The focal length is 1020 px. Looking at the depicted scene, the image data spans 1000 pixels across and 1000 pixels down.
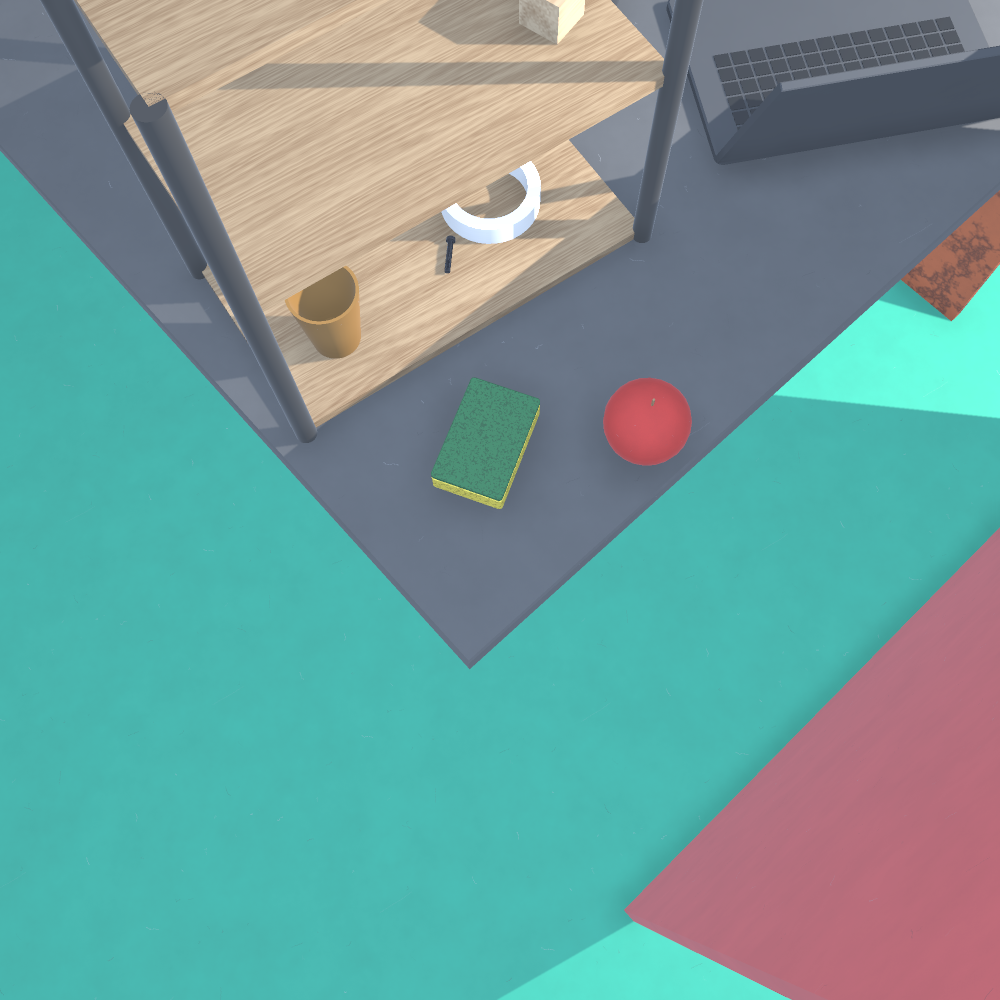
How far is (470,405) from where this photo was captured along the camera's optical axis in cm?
93.8

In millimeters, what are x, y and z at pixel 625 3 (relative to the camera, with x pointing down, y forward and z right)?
(-550, 1131, 139)

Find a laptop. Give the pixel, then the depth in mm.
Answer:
(831, 43), 1092 mm

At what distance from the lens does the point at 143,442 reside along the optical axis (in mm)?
1680

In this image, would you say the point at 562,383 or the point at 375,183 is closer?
the point at 375,183

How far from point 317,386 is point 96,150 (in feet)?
1.240

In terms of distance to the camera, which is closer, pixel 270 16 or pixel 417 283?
pixel 270 16

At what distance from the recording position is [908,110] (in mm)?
981

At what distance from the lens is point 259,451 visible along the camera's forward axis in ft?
5.485

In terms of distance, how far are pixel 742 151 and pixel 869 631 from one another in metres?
0.835

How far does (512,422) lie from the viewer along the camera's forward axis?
93.1 centimetres

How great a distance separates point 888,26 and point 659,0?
0.248 metres

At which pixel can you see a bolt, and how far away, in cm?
(449, 253), 100.5 cm

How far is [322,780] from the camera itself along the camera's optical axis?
1.496 metres

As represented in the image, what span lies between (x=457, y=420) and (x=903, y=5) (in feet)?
2.263

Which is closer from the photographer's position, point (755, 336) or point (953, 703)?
point (953, 703)

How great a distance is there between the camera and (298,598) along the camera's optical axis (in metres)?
1.588

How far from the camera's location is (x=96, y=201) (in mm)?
1052

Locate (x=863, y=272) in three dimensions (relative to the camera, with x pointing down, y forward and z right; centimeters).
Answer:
(-22.6, 101.3, 36.1)
